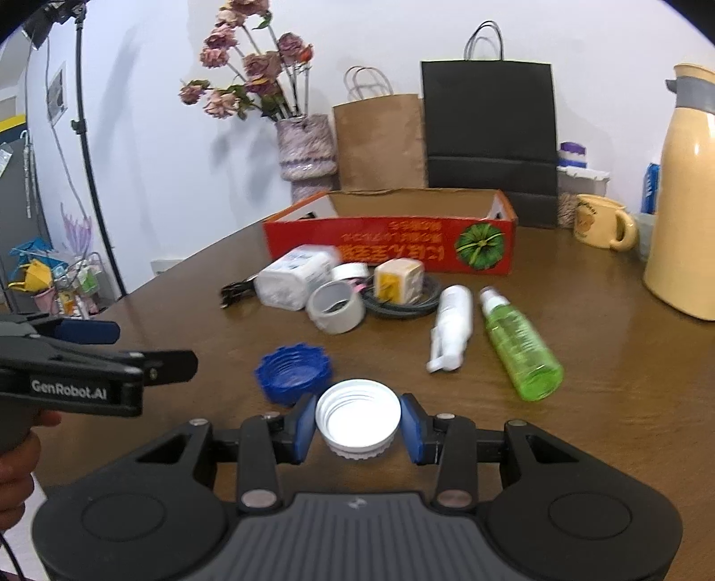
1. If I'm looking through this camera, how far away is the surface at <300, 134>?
64.4 cm
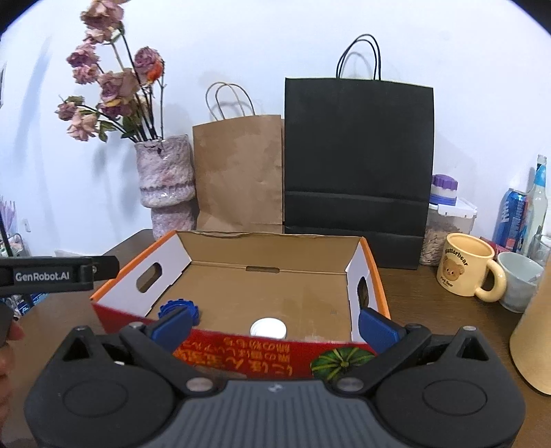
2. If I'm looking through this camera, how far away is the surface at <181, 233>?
45.4 cm
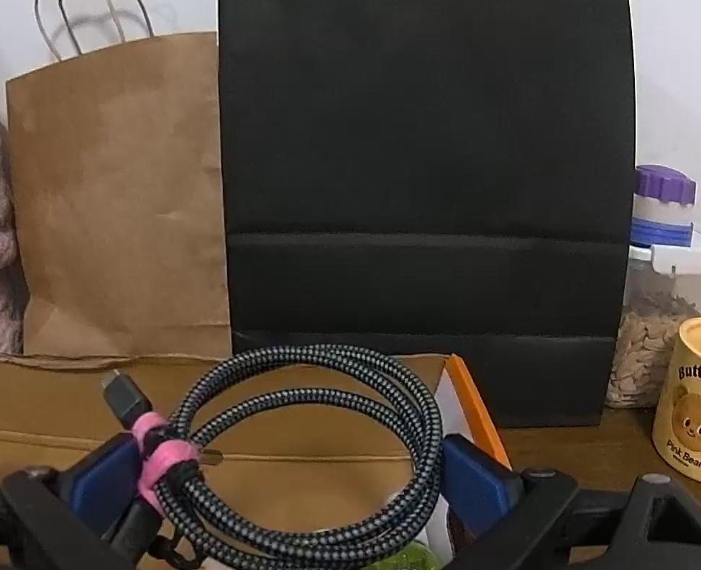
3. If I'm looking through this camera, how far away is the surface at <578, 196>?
30.6 cm
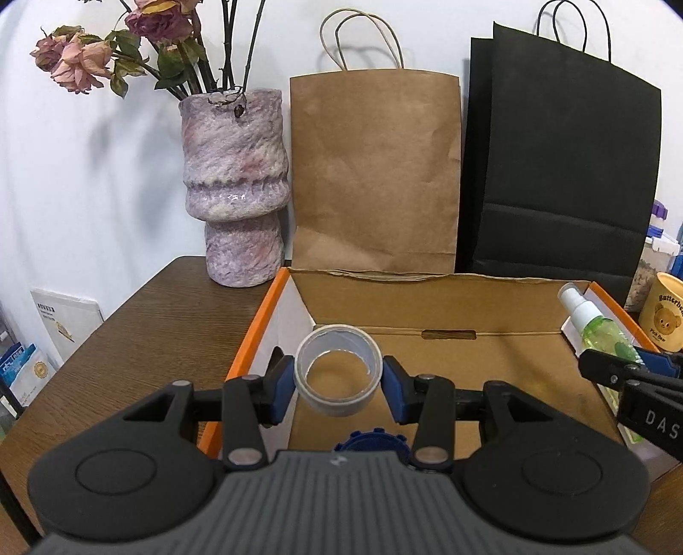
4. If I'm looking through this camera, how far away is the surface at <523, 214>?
30.3 cm
